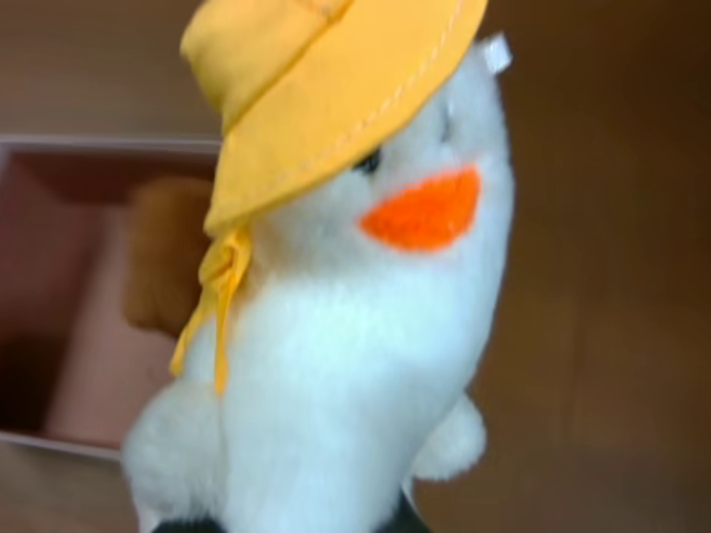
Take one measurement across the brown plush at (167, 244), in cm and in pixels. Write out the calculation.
Real size ≈ 10.3 cm
Endpoints: (161, 331), (173, 176)
Size in the image = √((173 − 161)² + (331 − 176)²) = 155 px
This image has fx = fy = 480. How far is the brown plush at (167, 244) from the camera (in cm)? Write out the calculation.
Distance from the camera = focal length × real size ÷ size in the image = 480 × 10.3 ÷ 155 = 31.9 cm
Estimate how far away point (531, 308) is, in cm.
33.5
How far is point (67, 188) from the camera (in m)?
0.39
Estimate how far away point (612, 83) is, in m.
0.40
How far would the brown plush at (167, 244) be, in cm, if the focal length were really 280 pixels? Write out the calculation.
Distance from the camera = focal length × real size ÷ size in the image = 280 × 10.3 ÷ 155 = 18.6 cm
